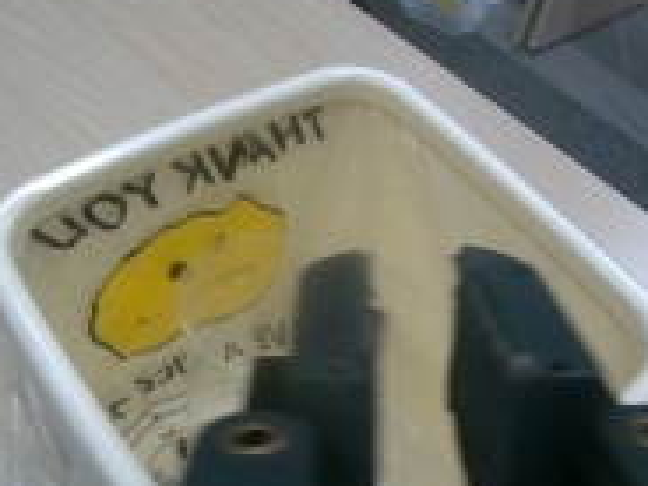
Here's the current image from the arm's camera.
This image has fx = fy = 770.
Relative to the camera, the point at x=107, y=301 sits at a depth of 27.2cm.
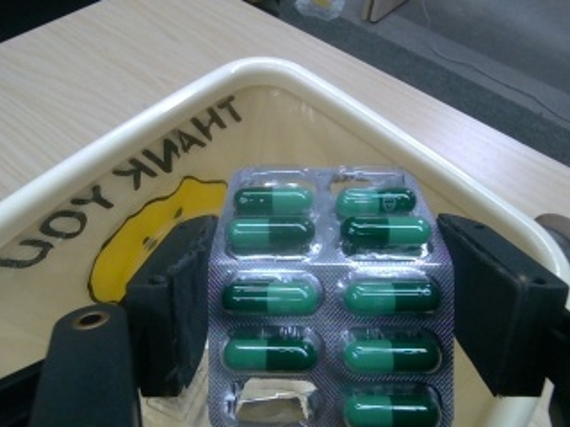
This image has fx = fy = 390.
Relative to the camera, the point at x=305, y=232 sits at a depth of 8.3cm.
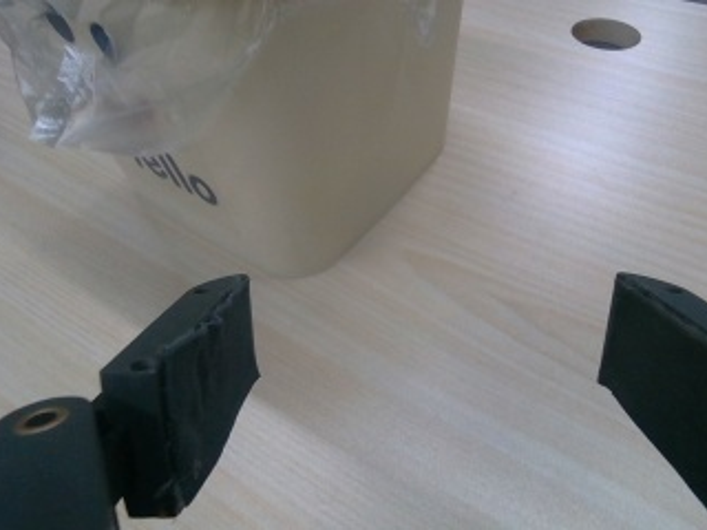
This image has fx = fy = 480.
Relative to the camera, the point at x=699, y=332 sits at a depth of 6.9cm.
